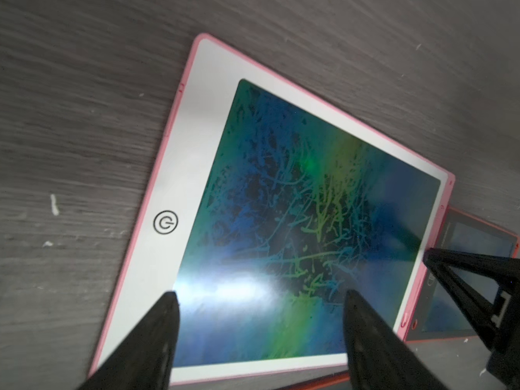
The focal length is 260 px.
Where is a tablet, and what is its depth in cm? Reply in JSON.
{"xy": [300, 218], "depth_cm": 18.4}
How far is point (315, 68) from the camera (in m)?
0.17
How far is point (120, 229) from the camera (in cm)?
13.4
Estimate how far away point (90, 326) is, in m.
0.13
